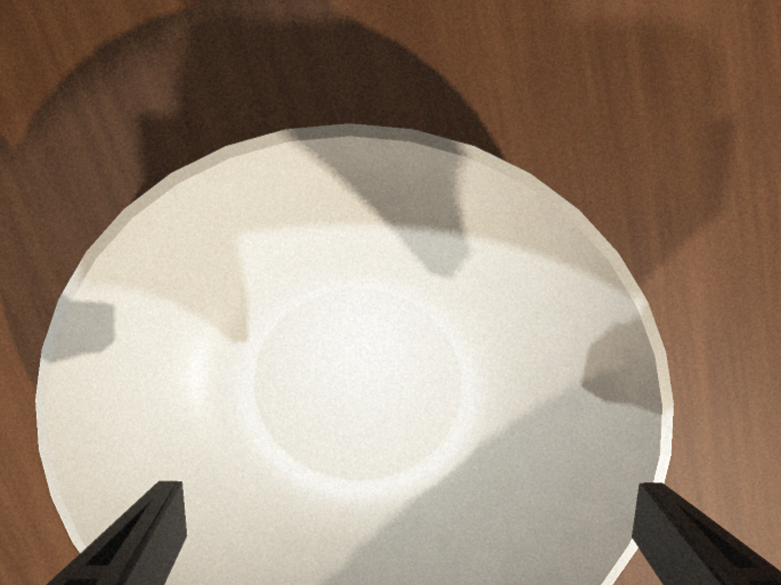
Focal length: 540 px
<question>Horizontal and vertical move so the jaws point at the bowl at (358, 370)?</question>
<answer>Jog 0.014 m to the left and 0.007 m up.</answer>
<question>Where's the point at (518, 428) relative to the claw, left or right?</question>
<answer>Right for the point at (518, 428).</answer>
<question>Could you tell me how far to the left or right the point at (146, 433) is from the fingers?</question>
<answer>I'd say 0.084 m to the left.</answer>
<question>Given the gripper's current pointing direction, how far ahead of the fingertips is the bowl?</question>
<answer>About 0.066 m along the axis.</answer>
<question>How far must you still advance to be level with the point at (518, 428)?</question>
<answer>0.059 m or so.</answer>
